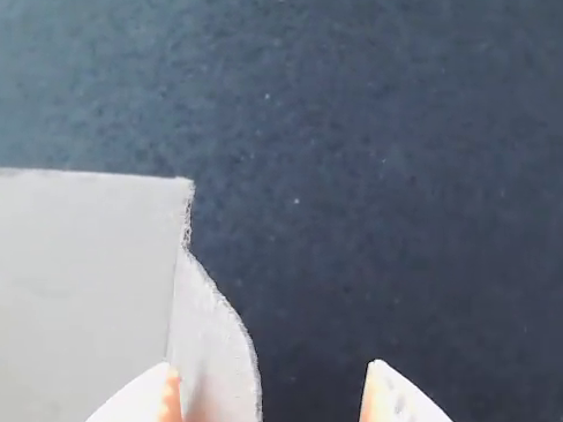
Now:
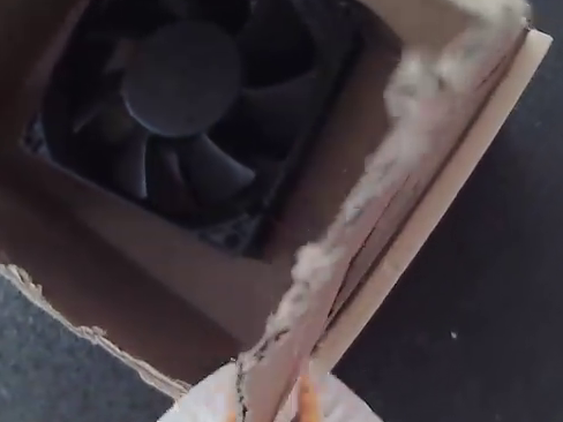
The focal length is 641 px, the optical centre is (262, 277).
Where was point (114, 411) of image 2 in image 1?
out of view
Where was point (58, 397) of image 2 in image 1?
out of view
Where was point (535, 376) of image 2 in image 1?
out of view
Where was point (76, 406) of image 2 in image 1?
out of view
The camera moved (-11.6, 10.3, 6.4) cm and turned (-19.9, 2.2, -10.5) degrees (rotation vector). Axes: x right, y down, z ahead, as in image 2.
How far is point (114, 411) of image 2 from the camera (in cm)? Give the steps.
In image 1: out of view, so can't triangulate
Depth by eye ≈ 24.3 cm
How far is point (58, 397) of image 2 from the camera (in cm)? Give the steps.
In image 1: out of view, so can't triangulate
Depth by eye ≈ 24.7 cm
